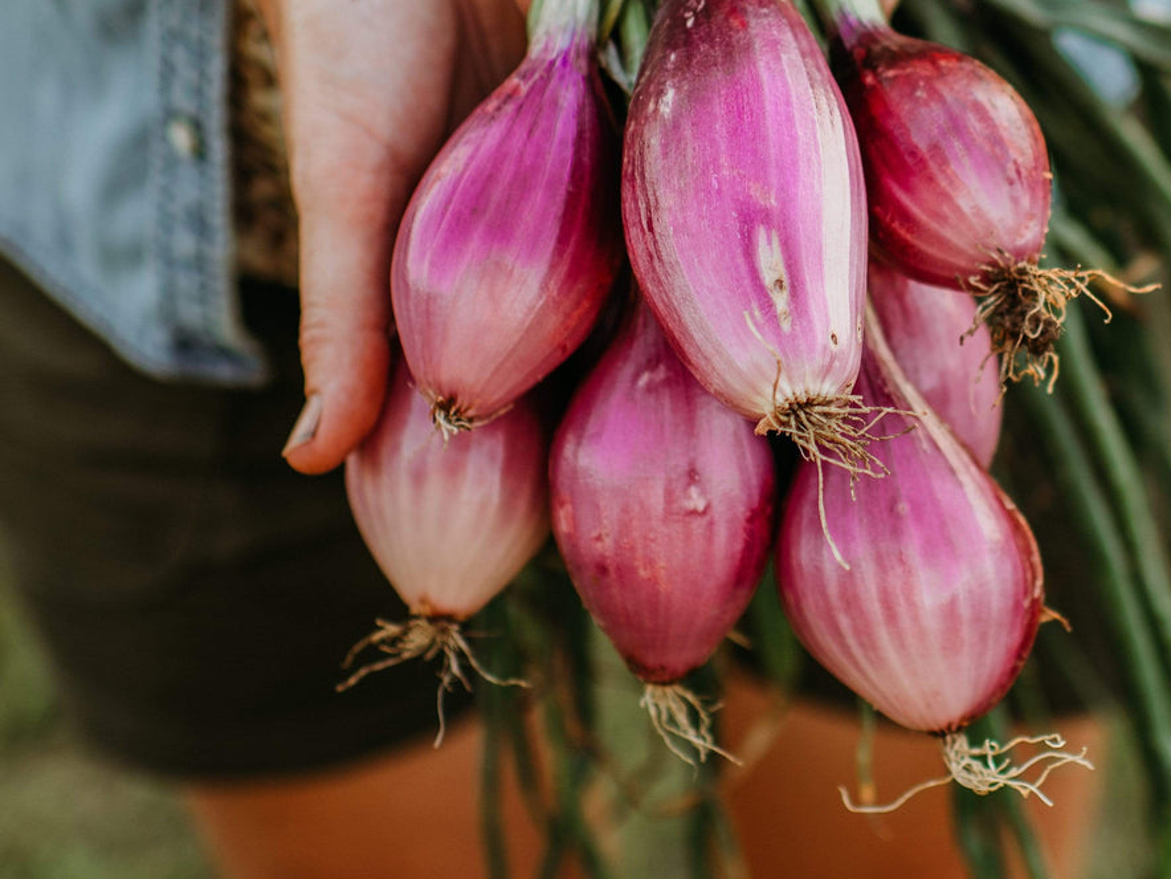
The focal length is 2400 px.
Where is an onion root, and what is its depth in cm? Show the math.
Position in the image: (988, 769)
Edge pixels: (840, 797), (1084, 749)
Size in the image = √((1084 - 840)² + (797 - 749)²) = 249 px
Physical size ≈ 6.1 cm
Distance = focal length · physical size / size in the image = 2400 · 6.1 / 249 = 58.8 cm
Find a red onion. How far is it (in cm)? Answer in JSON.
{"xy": [747, 183], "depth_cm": 52.3}
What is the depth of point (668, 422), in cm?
54.8
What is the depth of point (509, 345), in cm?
54.3
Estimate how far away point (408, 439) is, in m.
0.579
